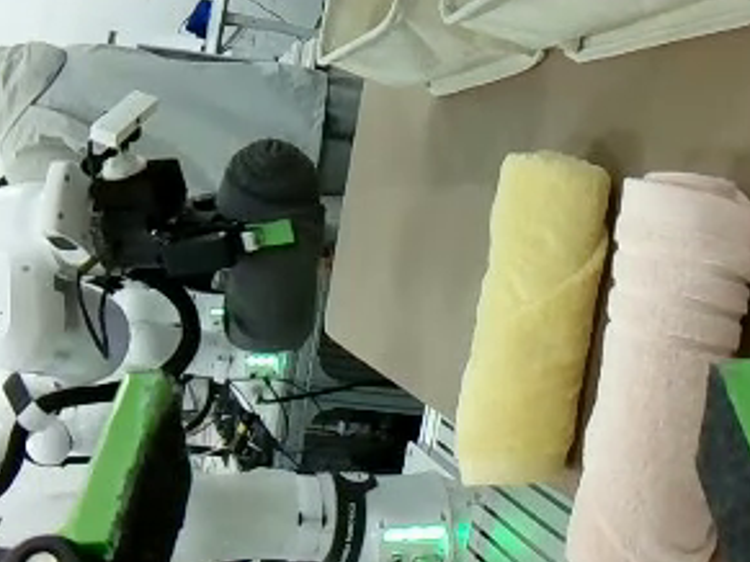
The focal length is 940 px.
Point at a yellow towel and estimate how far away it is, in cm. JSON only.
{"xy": [547, 248], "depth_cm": 59.5}
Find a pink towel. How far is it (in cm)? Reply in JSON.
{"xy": [692, 235], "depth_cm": 44.8}
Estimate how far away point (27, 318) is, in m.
0.739
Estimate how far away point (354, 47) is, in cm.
82.9
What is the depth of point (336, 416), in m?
2.261
